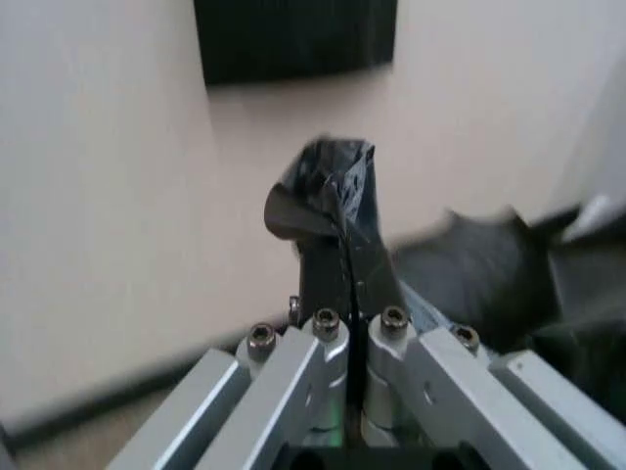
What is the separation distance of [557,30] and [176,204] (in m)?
0.796

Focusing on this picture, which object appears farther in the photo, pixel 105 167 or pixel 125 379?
pixel 125 379

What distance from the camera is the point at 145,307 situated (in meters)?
0.531

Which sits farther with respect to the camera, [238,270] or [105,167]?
[238,270]

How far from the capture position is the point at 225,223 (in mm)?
531

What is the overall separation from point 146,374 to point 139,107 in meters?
0.363

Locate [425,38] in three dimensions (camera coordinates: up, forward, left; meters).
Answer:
(0.259, 0.550, -0.200)

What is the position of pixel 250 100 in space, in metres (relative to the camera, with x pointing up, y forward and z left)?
(0.153, 0.475, 0.091)

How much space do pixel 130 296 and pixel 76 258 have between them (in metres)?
0.087

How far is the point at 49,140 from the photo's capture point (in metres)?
0.396

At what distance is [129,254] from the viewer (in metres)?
0.487

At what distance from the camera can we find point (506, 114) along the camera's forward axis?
2.264 feet

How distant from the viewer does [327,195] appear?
0.140 m

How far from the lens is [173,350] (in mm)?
583

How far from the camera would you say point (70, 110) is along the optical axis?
393 millimetres

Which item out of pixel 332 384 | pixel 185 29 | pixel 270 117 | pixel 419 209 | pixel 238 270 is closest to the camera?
pixel 332 384

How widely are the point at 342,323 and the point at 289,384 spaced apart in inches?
1.16

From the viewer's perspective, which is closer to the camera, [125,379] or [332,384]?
[332,384]

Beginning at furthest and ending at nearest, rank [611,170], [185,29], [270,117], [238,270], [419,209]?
[611,170] > [419,209] > [238,270] > [270,117] > [185,29]

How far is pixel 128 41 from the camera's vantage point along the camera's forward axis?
1.283 ft

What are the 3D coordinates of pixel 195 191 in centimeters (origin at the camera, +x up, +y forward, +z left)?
(5.3, 49.2, 18.1)

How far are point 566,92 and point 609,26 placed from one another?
124 millimetres
